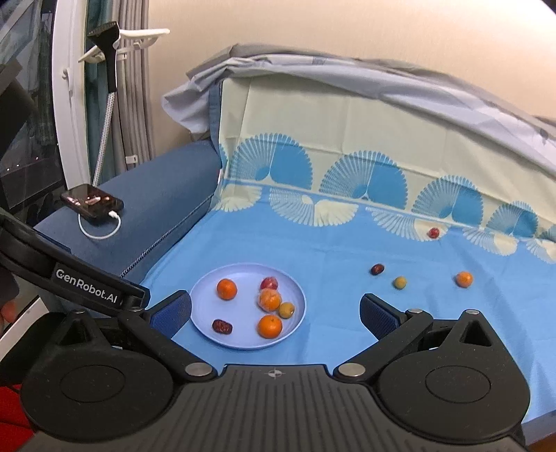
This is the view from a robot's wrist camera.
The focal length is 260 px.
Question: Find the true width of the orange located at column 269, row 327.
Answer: I'd say 3.8 centimeters.

